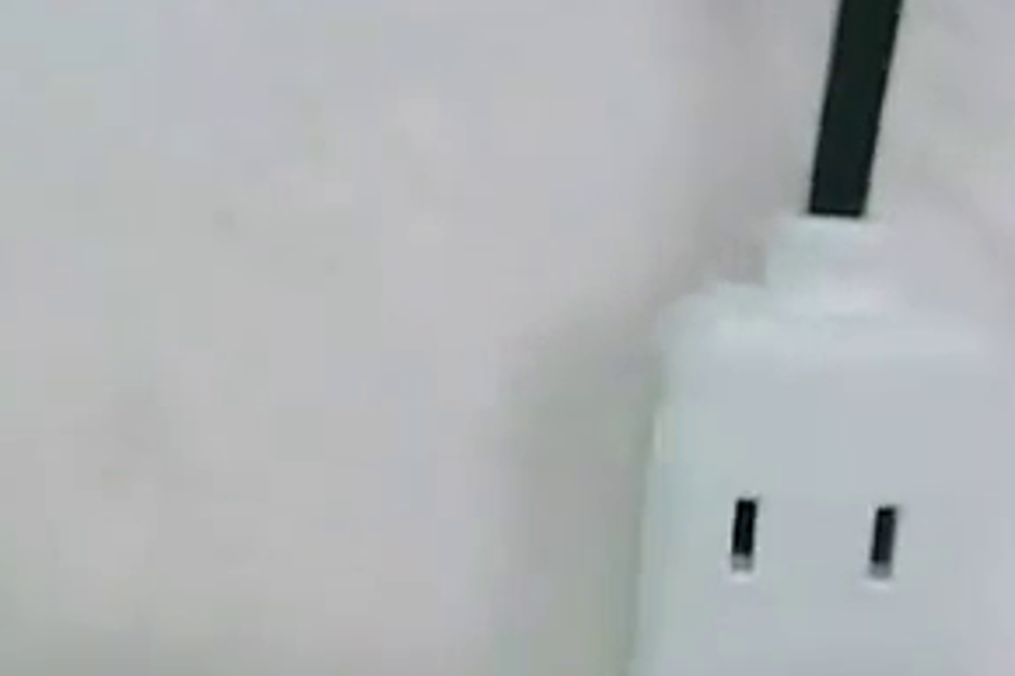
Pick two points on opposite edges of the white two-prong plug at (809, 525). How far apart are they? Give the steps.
Physical size ≈ 3.1 cm
Edges: (644, 511), (968, 540)
Apparent size = sqrt((968 - 644)^2 + (540 - 511)^2) = 325 px
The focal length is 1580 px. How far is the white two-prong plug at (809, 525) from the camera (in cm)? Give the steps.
Depth = focal length * physical size / apparent size = 1580 * 3.1 / 325 = 15.1 cm
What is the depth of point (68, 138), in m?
0.157
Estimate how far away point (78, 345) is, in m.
0.163
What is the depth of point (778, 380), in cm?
14.6
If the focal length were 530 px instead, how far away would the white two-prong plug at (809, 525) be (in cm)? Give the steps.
Depth = focal length * physical size / apparent size = 530 * 3.1 / 325 = 5.1 cm
